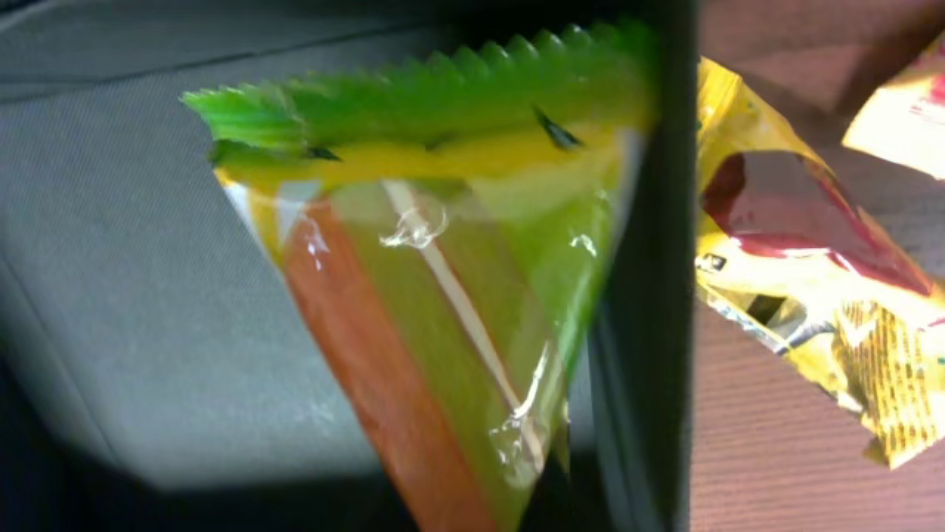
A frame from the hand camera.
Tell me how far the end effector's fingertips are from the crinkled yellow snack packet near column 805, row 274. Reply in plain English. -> The Euclidean distance from the gripper fingertips to the crinkled yellow snack packet near column 805, row 274 is 8.6 centimetres.
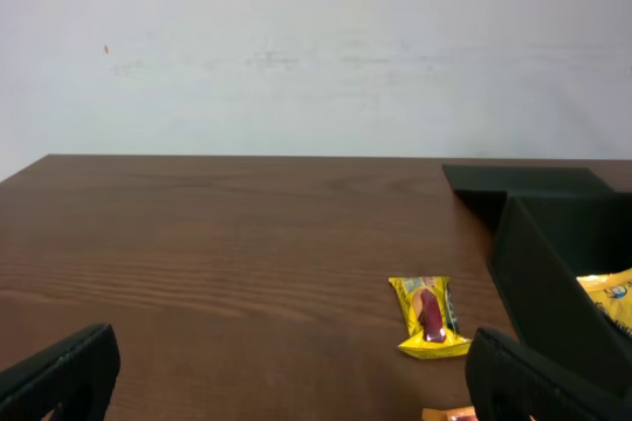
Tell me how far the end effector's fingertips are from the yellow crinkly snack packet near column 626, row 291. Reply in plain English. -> The Euclidean distance from the gripper fingertips to the yellow crinkly snack packet near column 626, row 291 is 31.8 centimetres.
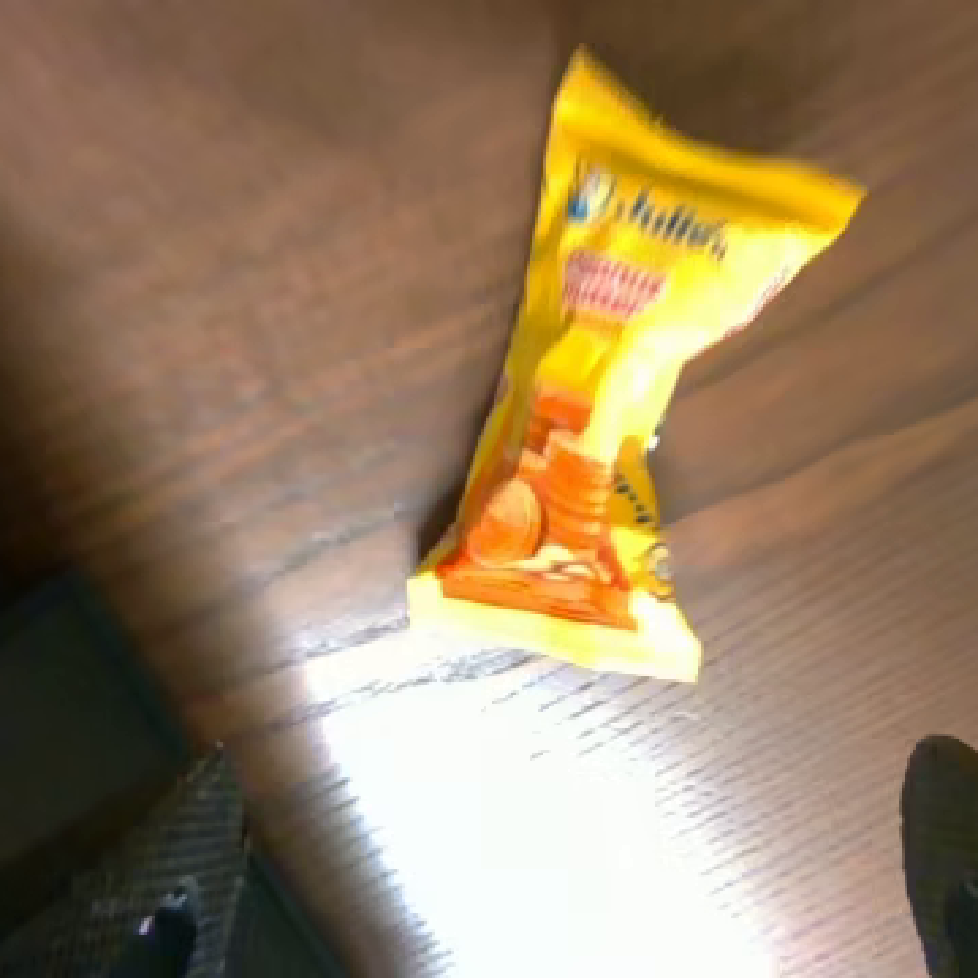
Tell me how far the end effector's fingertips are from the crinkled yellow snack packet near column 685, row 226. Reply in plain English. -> The Euclidean distance from the gripper fingertips to the crinkled yellow snack packet near column 685, row 226 is 11.1 centimetres.
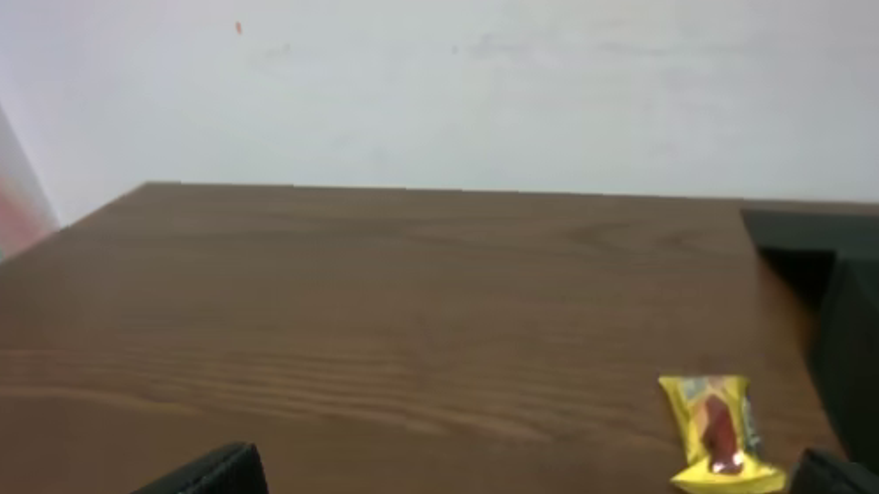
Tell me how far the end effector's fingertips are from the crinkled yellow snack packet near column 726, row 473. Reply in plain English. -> The Euclidean distance from the gripper fingertips to the crinkled yellow snack packet near column 726, row 473 is 21.2 centimetres.
